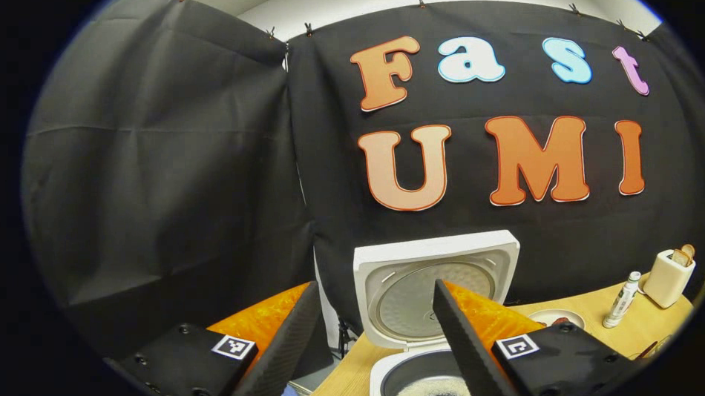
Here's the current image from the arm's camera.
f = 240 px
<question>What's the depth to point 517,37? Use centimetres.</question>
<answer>50.2 cm</answer>
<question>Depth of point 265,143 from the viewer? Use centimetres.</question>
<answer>82.0 cm</answer>
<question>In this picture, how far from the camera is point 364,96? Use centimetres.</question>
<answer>83.5 cm</answer>
